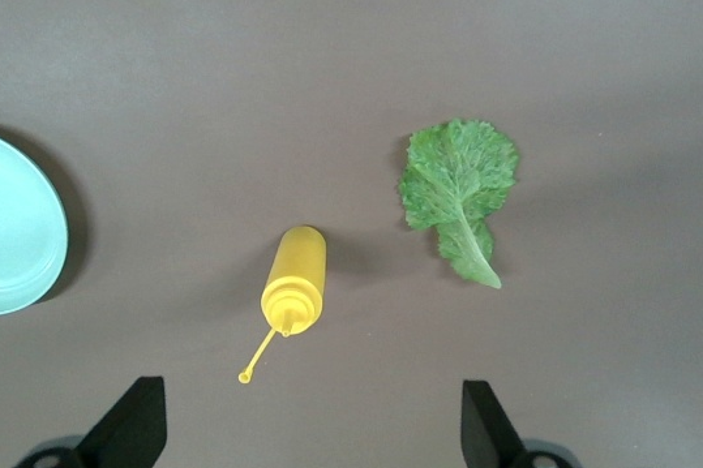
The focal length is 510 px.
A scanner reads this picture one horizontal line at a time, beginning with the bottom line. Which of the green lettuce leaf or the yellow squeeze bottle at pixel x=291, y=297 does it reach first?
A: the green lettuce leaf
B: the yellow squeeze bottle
B
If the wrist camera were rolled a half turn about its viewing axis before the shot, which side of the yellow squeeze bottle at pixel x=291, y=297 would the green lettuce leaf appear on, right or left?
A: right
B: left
B
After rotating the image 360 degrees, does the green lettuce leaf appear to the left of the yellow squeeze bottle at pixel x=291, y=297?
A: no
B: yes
A
